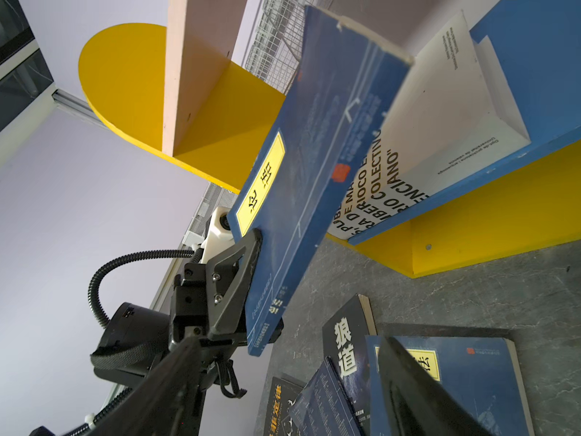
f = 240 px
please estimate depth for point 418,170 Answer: 0.224 m
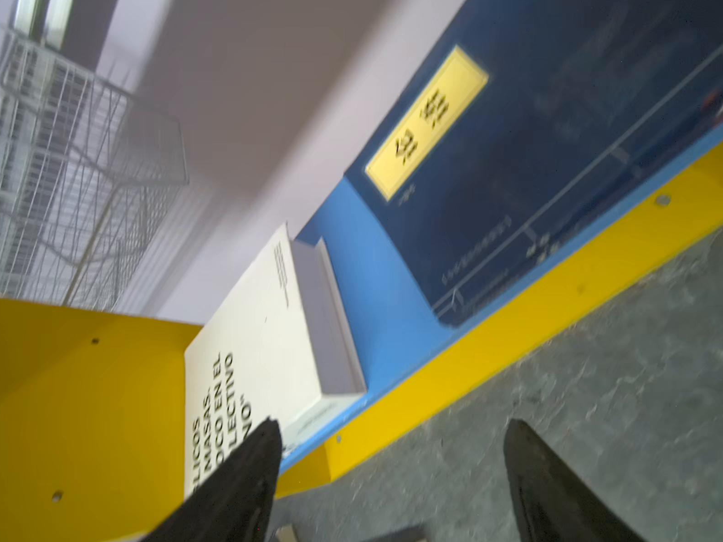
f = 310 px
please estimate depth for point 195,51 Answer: 0.358 m
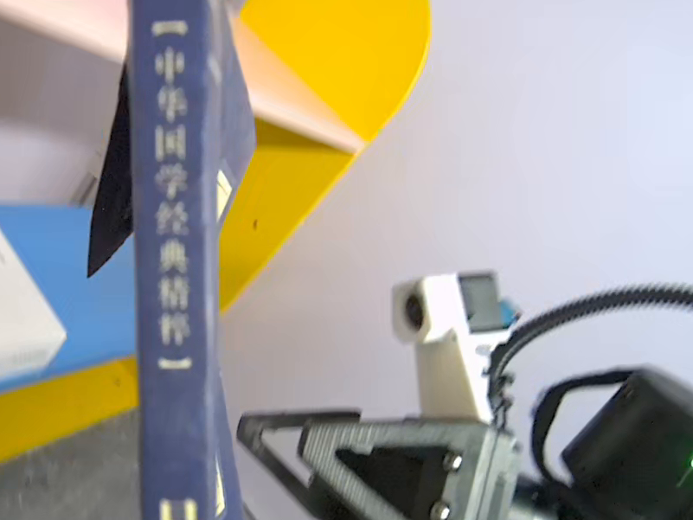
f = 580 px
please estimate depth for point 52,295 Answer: 0.504 m
